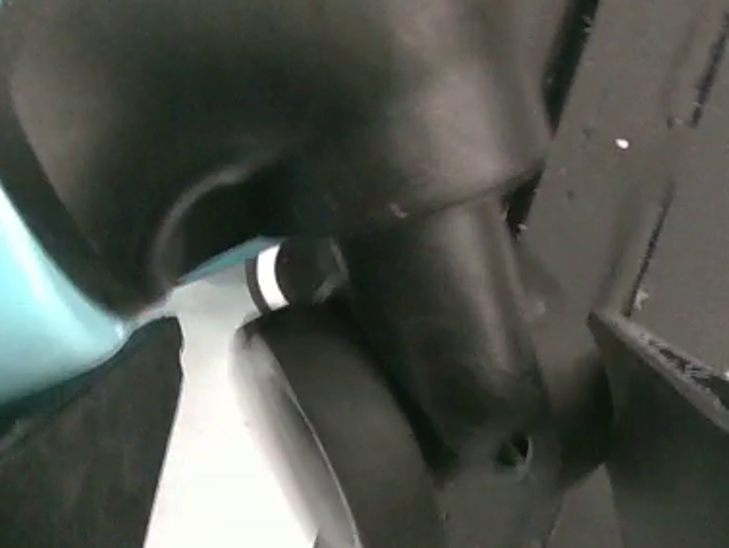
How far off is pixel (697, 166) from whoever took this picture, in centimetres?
roughly 32.9 cm

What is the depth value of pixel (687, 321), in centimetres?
roughly 34.0 cm

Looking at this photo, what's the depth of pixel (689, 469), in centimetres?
roughly 9.9 cm

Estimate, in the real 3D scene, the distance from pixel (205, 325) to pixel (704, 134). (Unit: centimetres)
roughly 23.3 cm

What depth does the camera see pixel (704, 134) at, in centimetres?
roughly 32.7 cm

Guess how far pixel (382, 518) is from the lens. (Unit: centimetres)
roughly 12.3 cm

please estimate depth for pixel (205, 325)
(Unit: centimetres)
roughly 31.3 cm

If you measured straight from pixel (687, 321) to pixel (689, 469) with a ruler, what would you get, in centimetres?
roughly 26.2 cm

